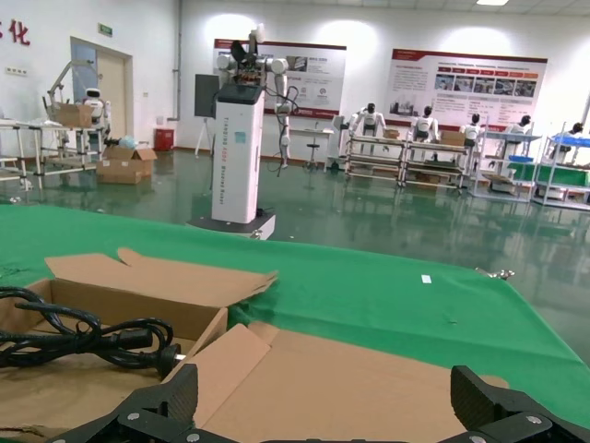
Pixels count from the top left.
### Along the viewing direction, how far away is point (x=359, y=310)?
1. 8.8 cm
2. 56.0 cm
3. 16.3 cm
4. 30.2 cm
2. 56.0 cm

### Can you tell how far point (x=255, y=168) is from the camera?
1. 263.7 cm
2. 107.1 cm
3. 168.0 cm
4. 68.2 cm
1. 263.7 cm

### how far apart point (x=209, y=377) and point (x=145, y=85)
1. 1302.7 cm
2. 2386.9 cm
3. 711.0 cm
3. 711.0 cm

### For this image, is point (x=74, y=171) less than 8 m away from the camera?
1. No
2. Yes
2. Yes

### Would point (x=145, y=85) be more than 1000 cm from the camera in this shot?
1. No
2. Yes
1. No

